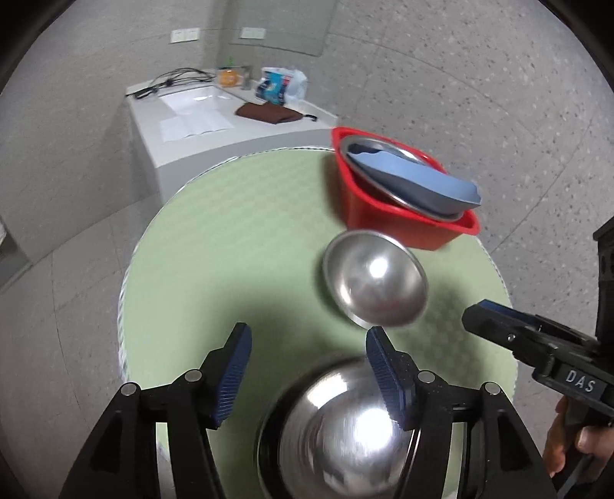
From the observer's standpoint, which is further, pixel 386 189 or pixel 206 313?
pixel 386 189

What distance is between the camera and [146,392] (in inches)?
2.40

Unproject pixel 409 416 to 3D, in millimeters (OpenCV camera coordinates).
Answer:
(32, 48, 61)

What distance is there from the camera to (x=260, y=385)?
0.643 feet

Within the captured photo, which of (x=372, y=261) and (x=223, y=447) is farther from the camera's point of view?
(x=372, y=261)

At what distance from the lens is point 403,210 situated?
259 millimetres

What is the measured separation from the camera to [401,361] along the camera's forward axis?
82 millimetres

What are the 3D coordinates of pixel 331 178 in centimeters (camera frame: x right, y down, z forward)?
(3.9, -15.6, 39.6)

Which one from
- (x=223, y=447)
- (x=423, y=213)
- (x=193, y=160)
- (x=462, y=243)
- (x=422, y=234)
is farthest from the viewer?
(x=193, y=160)

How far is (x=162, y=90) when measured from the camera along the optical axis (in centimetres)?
76.2

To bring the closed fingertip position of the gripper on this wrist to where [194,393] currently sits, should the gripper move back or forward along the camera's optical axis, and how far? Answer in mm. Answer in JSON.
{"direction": "back", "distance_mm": 69}

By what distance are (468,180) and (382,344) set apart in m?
0.548

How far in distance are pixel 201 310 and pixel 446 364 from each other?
284mm

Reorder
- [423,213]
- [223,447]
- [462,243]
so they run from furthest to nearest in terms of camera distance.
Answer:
1. [462,243]
2. [423,213]
3. [223,447]

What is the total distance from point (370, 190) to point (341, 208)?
0.254 feet

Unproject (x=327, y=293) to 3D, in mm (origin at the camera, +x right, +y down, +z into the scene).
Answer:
(21, 28, 263)

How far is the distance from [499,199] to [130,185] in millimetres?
1776

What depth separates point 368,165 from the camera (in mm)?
276

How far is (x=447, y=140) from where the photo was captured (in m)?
0.434

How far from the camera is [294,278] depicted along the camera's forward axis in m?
0.265

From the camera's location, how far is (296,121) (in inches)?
25.85

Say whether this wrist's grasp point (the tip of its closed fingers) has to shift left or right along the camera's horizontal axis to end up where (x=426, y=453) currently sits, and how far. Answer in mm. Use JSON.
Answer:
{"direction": "right", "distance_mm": 29}

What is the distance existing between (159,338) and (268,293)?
125mm

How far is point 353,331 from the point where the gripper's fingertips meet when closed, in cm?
12.6

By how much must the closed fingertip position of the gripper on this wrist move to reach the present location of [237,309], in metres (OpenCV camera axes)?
(-0.072, 0.008, 0.101)

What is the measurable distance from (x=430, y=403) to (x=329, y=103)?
81.4cm

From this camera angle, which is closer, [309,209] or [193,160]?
[309,209]
